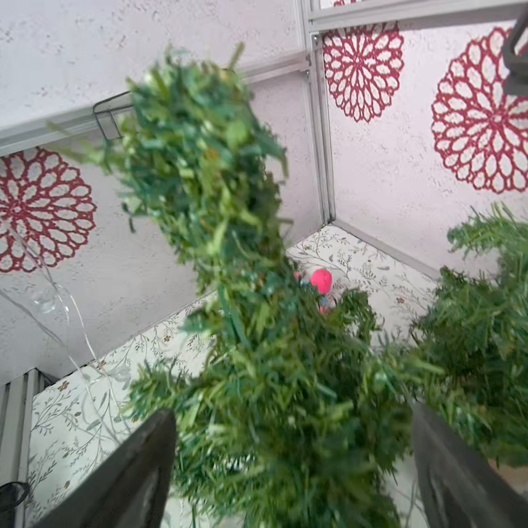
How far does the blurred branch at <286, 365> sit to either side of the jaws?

4 mm left

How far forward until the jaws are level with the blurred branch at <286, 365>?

24 mm

